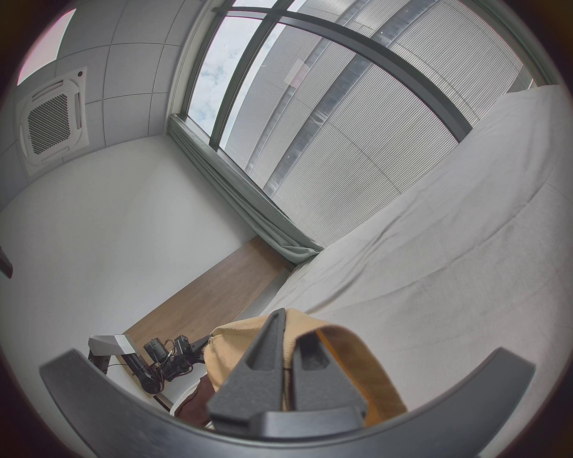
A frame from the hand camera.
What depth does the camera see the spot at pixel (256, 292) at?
113.2 cm
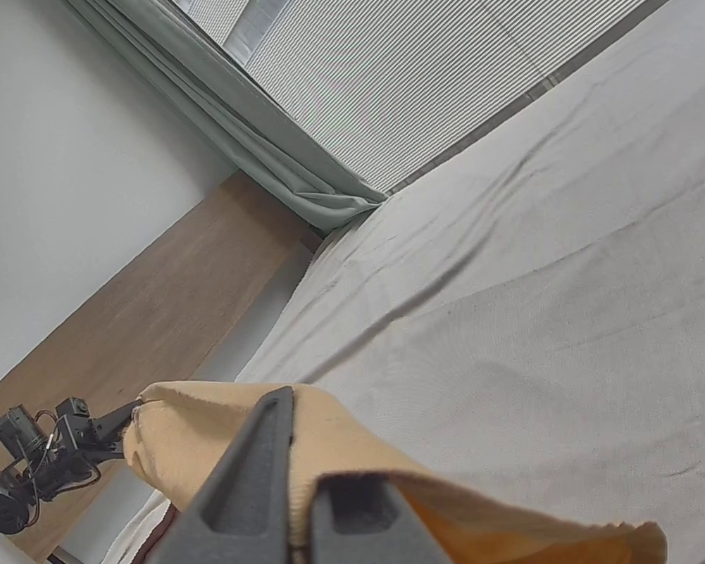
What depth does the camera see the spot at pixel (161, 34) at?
107.0 cm
